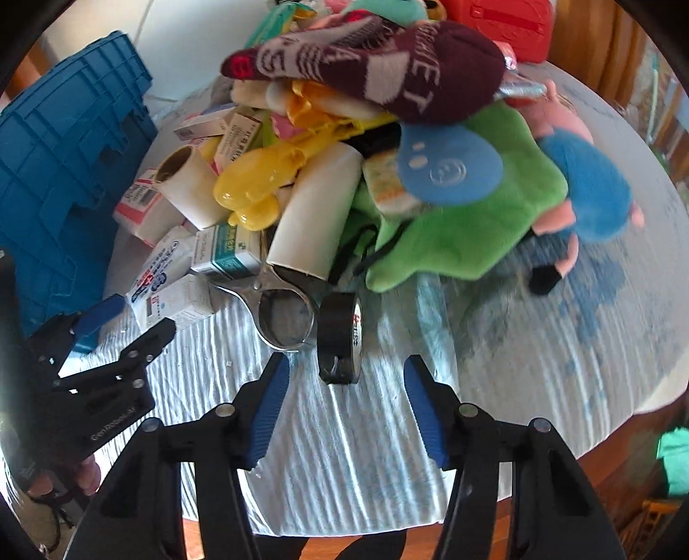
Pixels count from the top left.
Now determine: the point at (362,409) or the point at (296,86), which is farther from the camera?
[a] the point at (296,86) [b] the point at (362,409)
[b]
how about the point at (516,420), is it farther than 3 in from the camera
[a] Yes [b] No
[a]
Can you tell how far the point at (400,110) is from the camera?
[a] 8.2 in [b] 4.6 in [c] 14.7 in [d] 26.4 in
[b]
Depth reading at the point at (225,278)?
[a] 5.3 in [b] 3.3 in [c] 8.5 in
[c]
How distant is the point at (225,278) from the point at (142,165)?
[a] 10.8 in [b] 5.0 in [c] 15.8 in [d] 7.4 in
[c]
